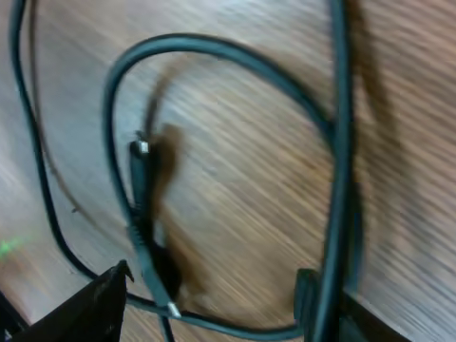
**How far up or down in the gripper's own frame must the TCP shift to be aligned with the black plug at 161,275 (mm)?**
The TCP, moving up or down in the tool frame to center on the black plug at 161,275, needs to go 43 mm down.

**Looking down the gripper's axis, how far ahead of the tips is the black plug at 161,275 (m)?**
The gripper's remaining advance to be level with the black plug at 161,275 is 0.049 m.

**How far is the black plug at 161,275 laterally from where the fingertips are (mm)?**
The side-to-side move that centers the gripper on the black plug at 161,275 is 27 mm left.

